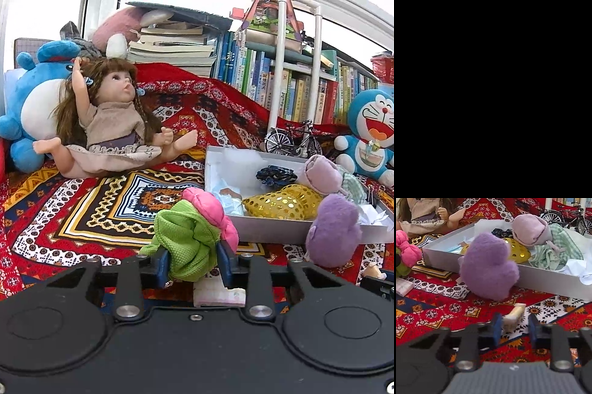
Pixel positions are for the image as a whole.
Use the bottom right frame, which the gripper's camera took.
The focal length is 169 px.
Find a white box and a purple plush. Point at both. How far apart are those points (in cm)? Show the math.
White box: pixel (563, 288), depth ~ 20.5 cm
Purple plush: pixel (489, 268), depth ~ 18.8 cm
Gap across the image ~ 9.3 cm
Depth gap = 20.5 - 18.8 = 1.7 cm
Straight-line distance = sqrt(gap across the image**2 + depth gap**2) = sqrt(9.3**2 + 1.7**2) = 9.5 cm
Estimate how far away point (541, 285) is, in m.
0.213
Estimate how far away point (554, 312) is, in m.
0.187
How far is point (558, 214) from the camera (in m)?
0.473
